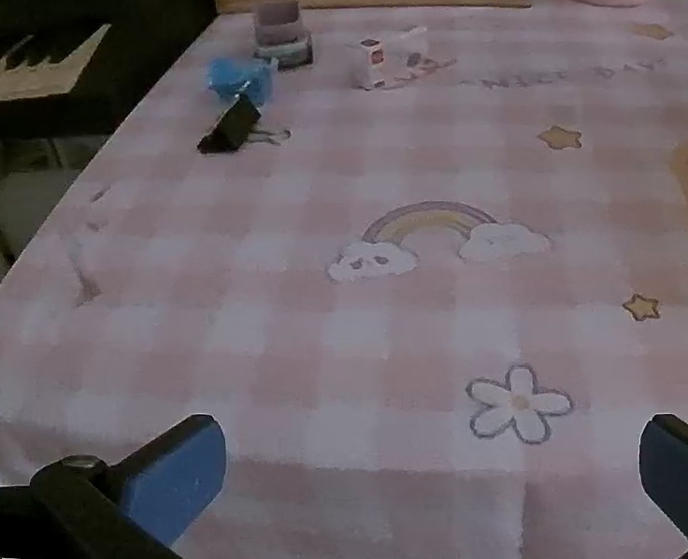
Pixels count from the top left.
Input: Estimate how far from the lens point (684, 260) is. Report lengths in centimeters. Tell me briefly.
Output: Roughly 30.1cm from the viewpoint.
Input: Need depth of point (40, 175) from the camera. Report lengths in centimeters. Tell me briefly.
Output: Roughly 106.6cm.
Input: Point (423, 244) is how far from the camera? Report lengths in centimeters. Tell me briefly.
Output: 33.3cm.
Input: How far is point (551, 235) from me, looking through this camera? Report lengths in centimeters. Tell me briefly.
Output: 32.7cm or so.
